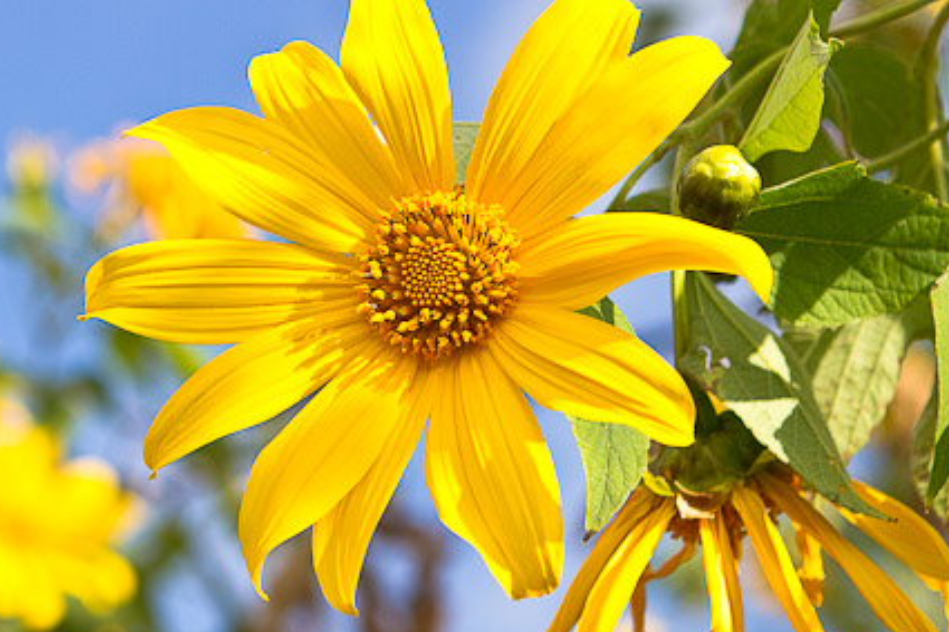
Operator: the depth at the spot at (x=193, y=130)? (Unit: millimetres)
Robot: 337 mm
Operator: What depth would a depth sensor at the camera report for the green leaf located at (x=867, y=246)? (Unit: millimetres)
Robot: 327 mm
Operator: For this image, determine the depth of the spot at (x=400, y=157). (Unit: millimetres)
Robot: 349 mm
Operator: Estimate how far the flower disc florets located at (x=438, y=273) lies from the large yellow sunflower located at (x=420, y=275) in the physical scene. (Unit: millimetres)
Robot: 6 mm
